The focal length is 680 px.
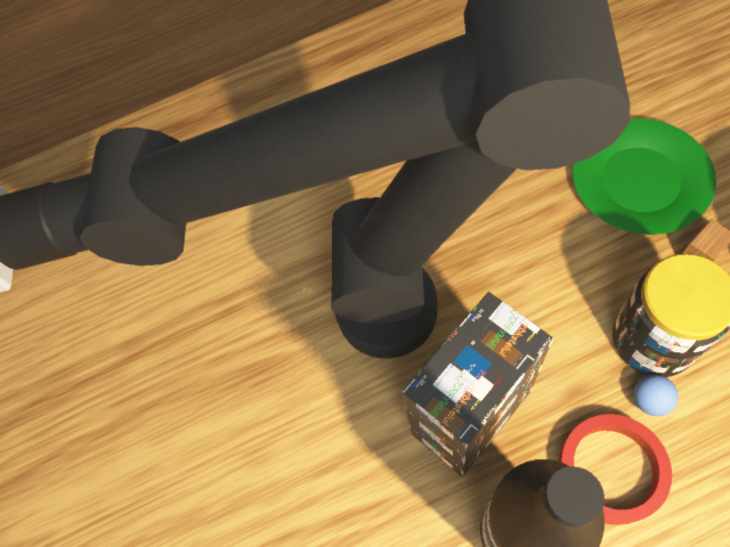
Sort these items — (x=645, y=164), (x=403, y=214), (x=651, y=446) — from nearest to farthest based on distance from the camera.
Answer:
(x=403, y=214) → (x=651, y=446) → (x=645, y=164)

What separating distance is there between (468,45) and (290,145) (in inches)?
5.38

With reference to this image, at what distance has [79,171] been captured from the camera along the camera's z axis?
87.3 centimetres

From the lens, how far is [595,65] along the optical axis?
0.349 metres

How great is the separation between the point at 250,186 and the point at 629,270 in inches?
17.42

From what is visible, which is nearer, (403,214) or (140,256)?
(403,214)

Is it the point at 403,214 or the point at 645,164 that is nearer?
the point at 403,214

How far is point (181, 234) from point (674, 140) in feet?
1.842

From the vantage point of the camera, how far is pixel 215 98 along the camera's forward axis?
0.898 m

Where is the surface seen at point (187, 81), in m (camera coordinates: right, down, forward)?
(-0.451, -0.489, 1.743)

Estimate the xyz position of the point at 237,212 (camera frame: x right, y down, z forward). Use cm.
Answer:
(-15.3, -7.3, 82.1)

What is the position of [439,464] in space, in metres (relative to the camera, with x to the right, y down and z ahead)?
(0.074, 0.188, 0.674)

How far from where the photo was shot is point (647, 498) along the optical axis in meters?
0.632

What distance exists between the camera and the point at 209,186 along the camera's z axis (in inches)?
20.09

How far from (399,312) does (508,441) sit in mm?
177

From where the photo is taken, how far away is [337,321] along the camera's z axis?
2.456ft

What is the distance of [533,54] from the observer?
13.87 inches

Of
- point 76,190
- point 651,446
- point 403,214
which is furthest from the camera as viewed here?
point 651,446

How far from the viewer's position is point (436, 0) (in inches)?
36.51

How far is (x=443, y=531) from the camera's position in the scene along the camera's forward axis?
0.648 m

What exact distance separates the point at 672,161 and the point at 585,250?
0.498 ft

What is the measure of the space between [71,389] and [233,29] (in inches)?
51.32
